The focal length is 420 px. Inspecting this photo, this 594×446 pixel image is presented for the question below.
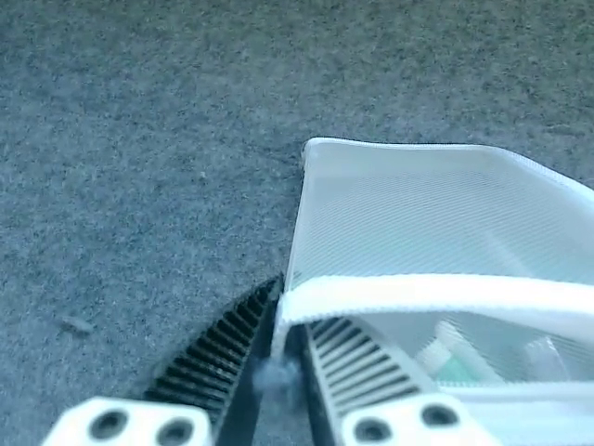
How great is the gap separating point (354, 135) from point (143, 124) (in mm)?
163

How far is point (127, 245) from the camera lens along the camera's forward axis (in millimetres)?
295

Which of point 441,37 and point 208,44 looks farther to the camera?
point 208,44

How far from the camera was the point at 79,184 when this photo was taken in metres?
0.318

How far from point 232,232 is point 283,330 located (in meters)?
0.182

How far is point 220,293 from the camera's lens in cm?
27.2

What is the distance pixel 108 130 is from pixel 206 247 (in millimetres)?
132

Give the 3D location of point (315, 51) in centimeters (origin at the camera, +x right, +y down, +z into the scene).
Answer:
(1.3, -13.2, 32.3)

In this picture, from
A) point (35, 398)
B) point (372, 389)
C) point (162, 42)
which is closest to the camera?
point (372, 389)

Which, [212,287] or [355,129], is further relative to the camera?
[355,129]

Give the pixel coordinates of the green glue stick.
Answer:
(446, 360)

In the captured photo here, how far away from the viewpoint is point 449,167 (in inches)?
10.67

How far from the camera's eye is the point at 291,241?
0.276 m

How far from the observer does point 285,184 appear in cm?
29.1

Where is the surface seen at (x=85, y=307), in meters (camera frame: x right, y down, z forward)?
(-0.143, 0.056, 0.284)

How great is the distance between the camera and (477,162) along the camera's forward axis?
27.3cm

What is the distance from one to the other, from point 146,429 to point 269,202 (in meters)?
0.224

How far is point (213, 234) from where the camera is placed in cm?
28.8
